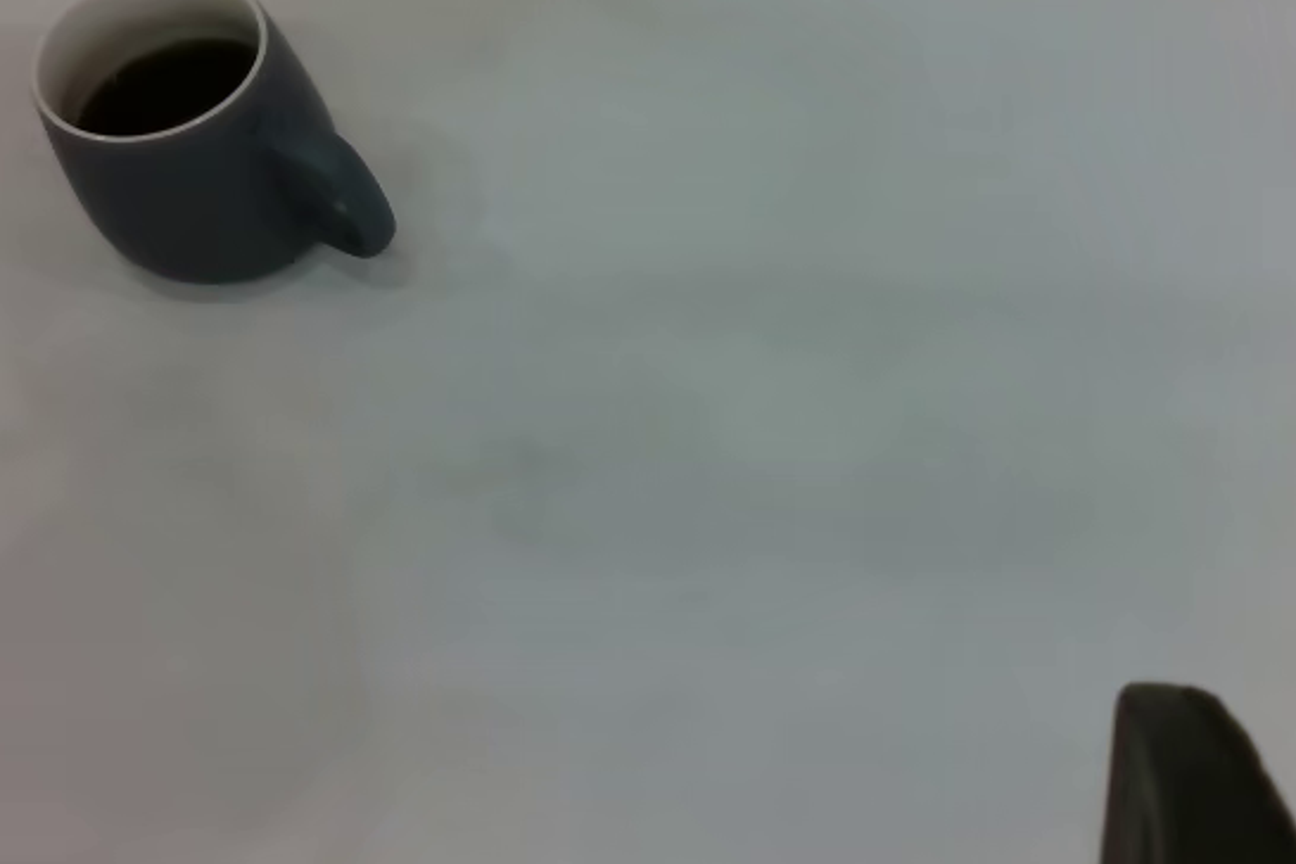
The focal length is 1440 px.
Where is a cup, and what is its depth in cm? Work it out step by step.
Pixel: (195, 164)
Edge pixels: (90, 215), (309, 76)
Size in pixels = sqrt((309 - 90)^2 + (215 - 76)^2) = 259 px
Real size ≈ 9.6 cm
Distance from the camera = focal length * real size / size in pixels = 1440 * 9.6 / 259 = 53.4 cm
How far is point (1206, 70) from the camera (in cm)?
62.0
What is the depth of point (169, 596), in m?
0.502
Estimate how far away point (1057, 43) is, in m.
0.629
